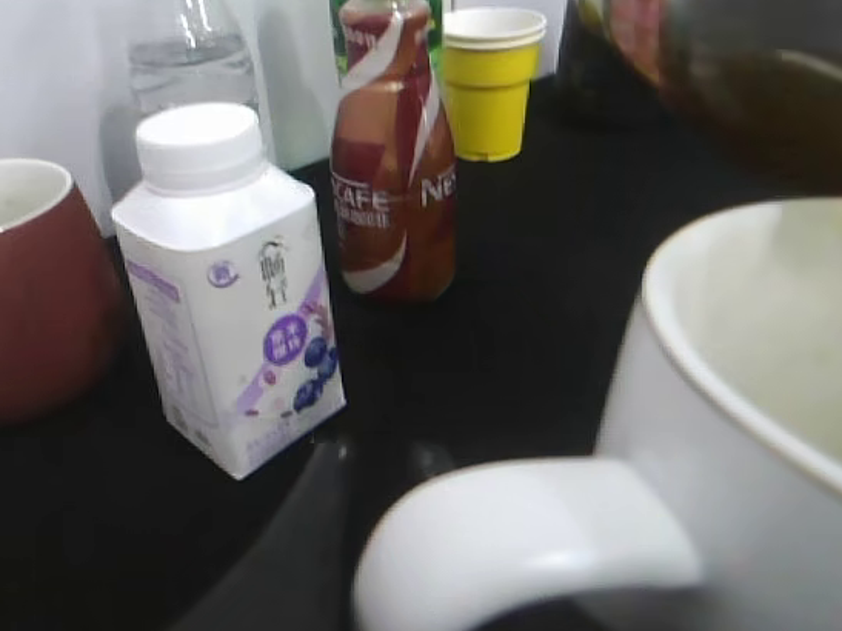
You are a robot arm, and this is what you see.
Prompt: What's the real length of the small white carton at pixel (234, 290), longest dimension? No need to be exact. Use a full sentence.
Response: At full length, the small white carton at pixel (234, 290) measures close to 12 cm.

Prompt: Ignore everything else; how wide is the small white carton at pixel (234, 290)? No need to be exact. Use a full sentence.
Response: To grasp the small white carton at pixel (234, 290), the gripper must open about 7 cm.

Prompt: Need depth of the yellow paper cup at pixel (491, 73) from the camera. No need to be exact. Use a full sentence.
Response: From the lens, the yellow paper cup at pixel (491, 73) is about 47 cm away.

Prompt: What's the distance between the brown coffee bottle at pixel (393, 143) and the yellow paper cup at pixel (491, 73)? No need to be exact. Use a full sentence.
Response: The straight-line distance between the brown coffee bottle at pixel (393, 143) and the yellow paper cup at pixel (491, 73) is 18 cm.

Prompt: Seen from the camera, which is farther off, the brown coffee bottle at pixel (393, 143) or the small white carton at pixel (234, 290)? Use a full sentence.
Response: Measured from the camera, the farther of the brown coffee bottle at pixel (393, 143) and the small white carton at pixel (234, 290) is the brown coffee bottle.

